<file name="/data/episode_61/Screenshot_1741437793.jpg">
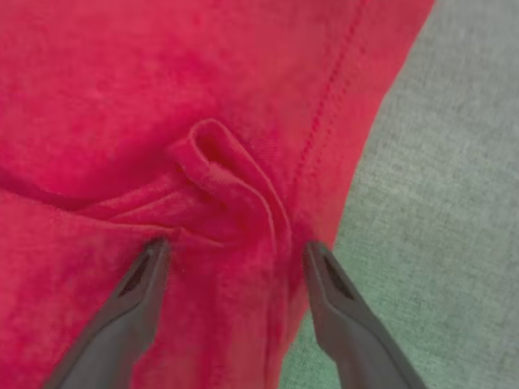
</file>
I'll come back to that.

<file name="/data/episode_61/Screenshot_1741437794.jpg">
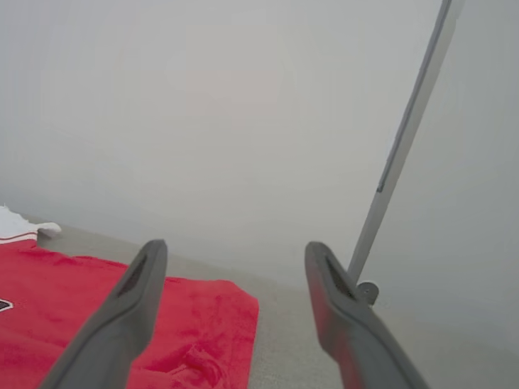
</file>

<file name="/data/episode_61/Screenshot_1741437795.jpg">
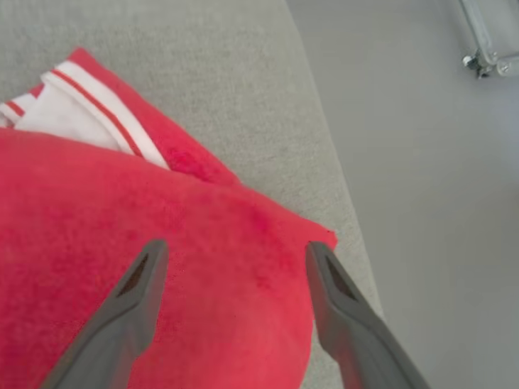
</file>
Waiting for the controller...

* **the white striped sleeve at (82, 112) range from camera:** 18 cm
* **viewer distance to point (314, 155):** 25 cm
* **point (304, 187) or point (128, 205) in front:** point (128, 205)
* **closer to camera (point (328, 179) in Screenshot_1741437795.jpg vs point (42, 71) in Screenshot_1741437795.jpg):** point (42, 71) in Screenshot_1741437795.jpg
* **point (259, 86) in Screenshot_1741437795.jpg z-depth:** 24 cm
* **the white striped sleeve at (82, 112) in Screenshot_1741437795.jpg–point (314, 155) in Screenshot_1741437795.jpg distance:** 15 cm
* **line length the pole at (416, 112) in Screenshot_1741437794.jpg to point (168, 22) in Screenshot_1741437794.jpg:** 37 cm
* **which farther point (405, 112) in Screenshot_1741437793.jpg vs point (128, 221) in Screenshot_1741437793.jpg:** point (405, 112) in Screenshot_1741437793.jpg
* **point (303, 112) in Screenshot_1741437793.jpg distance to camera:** 11 cm
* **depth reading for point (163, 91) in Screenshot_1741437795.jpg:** 21 cm
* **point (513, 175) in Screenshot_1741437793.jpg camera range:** 13 cm
